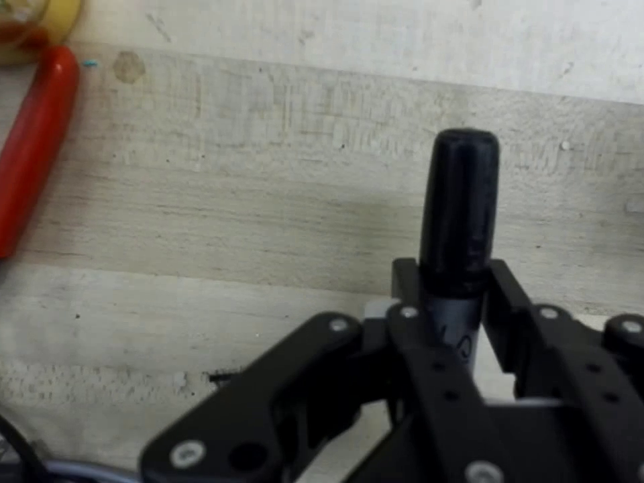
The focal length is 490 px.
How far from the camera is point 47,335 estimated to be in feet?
0.753

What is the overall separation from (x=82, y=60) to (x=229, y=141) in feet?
0.208

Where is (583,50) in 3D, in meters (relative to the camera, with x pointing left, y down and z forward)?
(-0.105, -0.077, 0.190)

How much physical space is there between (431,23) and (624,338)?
0.139 meters

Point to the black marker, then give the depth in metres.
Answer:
(460,208), 0.144 metres

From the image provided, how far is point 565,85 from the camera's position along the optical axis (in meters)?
0.194

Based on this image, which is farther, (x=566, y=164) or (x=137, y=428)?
(x=137, y=428)

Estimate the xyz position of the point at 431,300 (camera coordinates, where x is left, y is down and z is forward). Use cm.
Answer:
(-3.5, 1.9, 15.3)

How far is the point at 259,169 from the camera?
0.683ft

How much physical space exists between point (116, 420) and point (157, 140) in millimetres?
131

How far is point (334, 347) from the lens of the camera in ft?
0.365

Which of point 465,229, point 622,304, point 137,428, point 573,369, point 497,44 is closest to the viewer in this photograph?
point 573,369

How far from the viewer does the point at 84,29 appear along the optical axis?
0.655 ft

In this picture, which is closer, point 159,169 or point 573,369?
point 573,369

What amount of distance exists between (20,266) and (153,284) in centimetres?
5.6

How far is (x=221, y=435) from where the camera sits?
3.41 inches

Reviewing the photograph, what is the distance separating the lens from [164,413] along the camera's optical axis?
235 mm

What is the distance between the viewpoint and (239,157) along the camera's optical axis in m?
0.207
